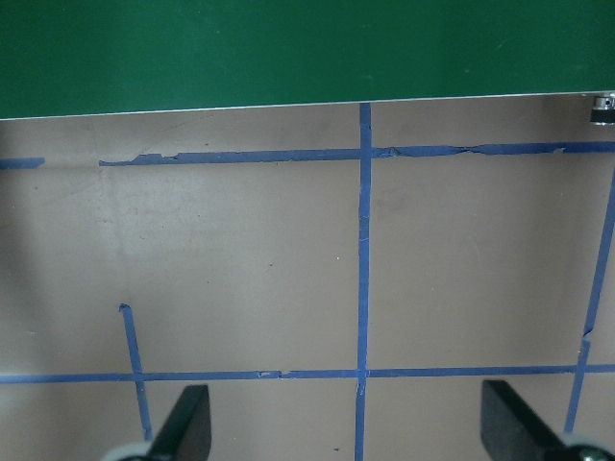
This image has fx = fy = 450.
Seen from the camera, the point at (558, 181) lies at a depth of 42 centimetres.
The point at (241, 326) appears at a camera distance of 47 centimetres.
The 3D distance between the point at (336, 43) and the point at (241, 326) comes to 29 centimetres.
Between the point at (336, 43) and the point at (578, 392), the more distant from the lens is the point at (578, 392).
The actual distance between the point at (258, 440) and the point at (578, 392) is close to 36 centimetres.
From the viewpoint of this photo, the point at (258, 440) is 51 centimetres away.
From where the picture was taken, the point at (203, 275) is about 45 centimetres away.
